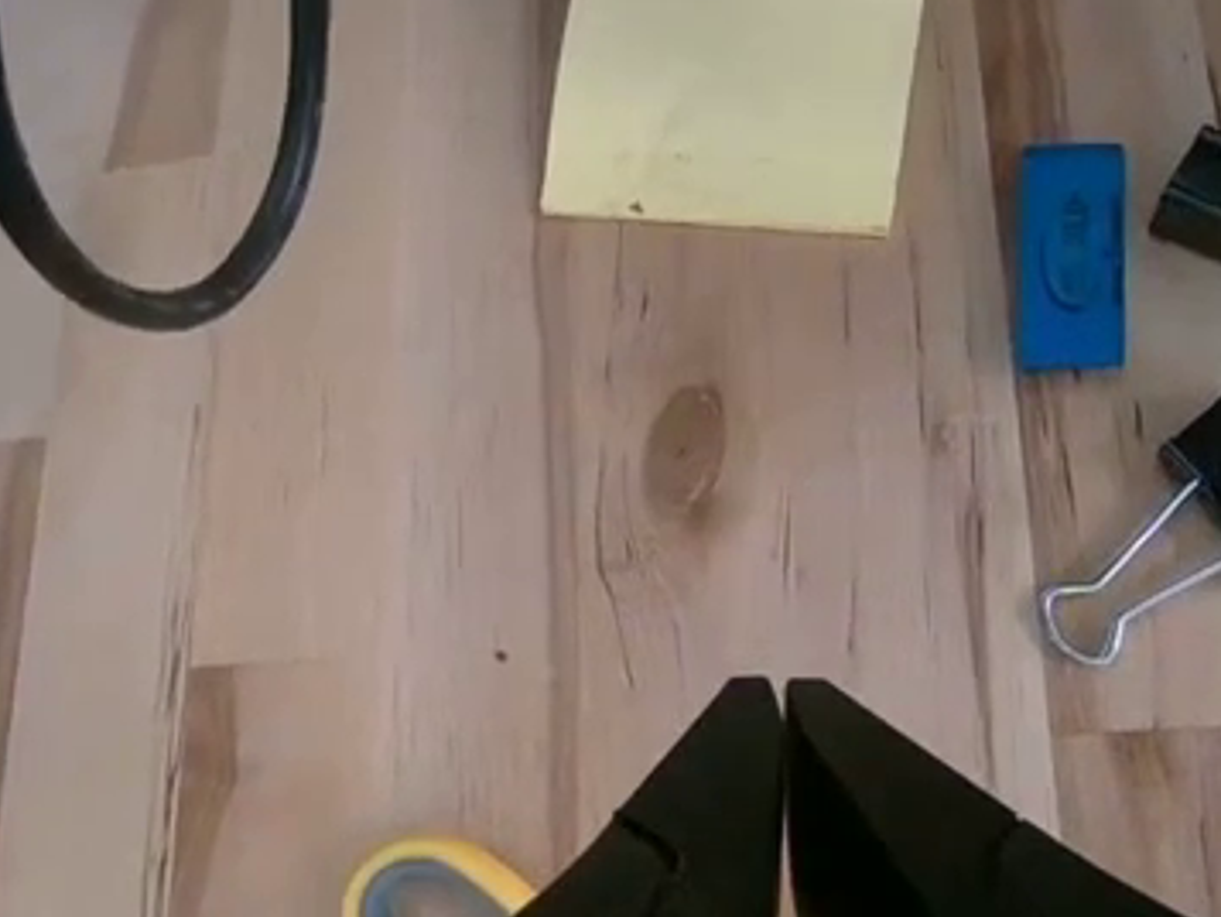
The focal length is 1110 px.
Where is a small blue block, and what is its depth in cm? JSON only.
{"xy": [1072, 196], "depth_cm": 21.4}
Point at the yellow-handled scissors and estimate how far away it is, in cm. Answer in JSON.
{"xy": [418, 863], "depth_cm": 20.7}
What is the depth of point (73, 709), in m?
0.24
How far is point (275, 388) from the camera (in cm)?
24.9
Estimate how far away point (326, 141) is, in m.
0.26
